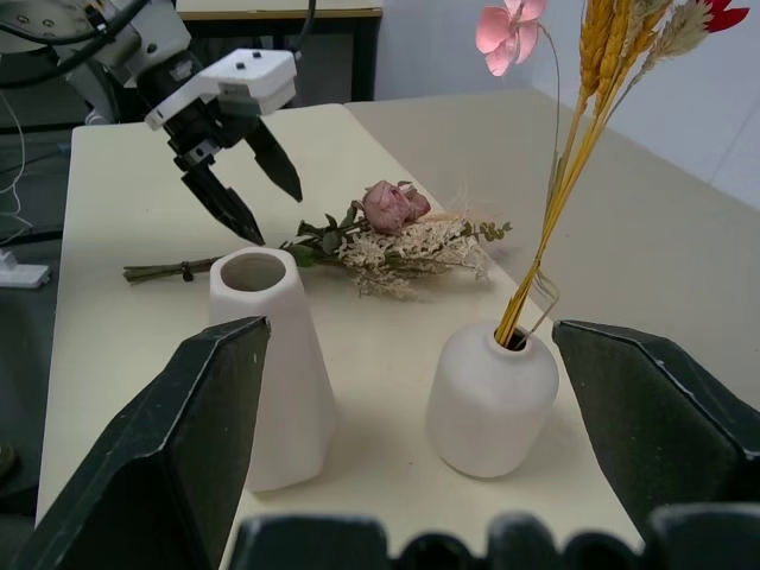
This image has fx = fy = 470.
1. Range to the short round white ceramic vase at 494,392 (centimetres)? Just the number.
25.6
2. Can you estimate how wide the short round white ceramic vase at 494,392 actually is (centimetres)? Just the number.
6.8
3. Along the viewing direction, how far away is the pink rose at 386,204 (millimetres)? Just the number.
394
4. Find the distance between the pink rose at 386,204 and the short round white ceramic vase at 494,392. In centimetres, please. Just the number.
19.5
